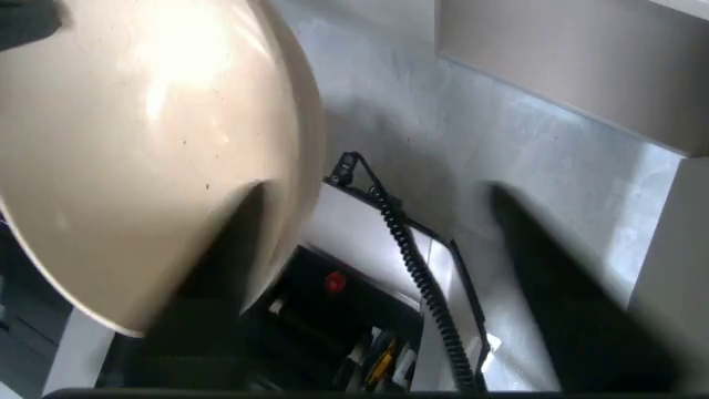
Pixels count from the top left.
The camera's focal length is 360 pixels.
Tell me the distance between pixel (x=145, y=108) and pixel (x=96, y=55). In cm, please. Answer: 2.5 centimetres.
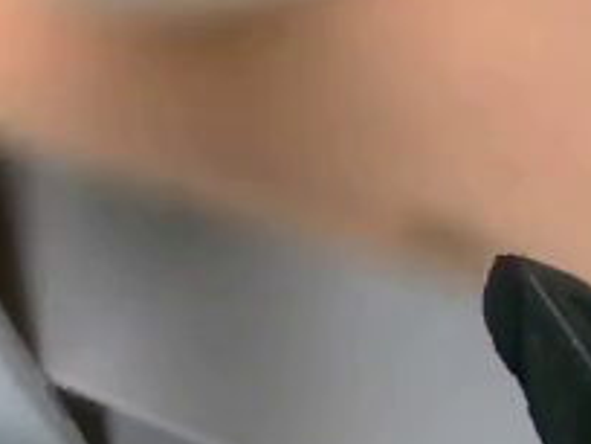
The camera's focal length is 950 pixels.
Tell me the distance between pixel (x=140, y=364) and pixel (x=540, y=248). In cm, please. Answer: 39.4 centimetres.
